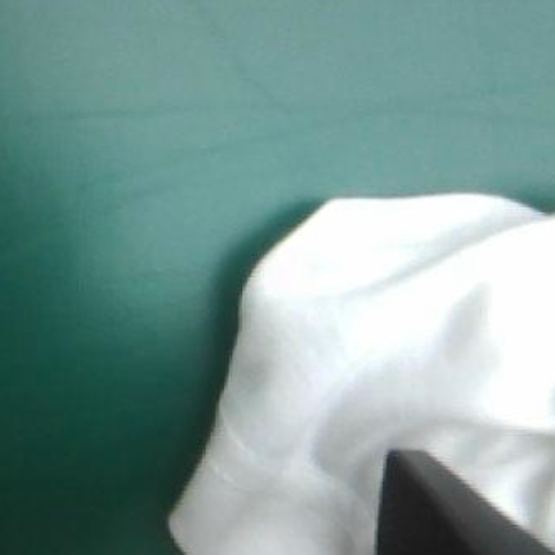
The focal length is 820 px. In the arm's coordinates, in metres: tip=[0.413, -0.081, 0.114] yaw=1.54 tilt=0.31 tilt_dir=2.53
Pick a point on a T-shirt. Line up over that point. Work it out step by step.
T-shirt: pixel (433, 385)
Going straight down, the gripper lands at: (151, 439)
Error right in the image ≈ 0.047 m
Error up in the image ≈ 0.012 m
Image right, in the arm's axes = (cos(yaw), sin(yaw)) = (cos(1.54), sin(1.54)) = (0.031, 1.000)
Image up, in the arm's axes = (-sin(yaw), cos(yaw)) = (-1.000, 0.031)
Move = error right · image right + error up · image up = 0.047 · (0.031, 1.000) + 0.012 · (-1.000, 0.031) = (-0.011, 0.047) m
Goal = tip + move = (0.413, -0.081) + (-0.011, 0.047) = (0.402, -0.034) m
Distance to move = √((-0.011)² + 0.047²) = 0.048 m
Already lined up (within 0.02 m)? 0.048 ≥ 0.02, so no
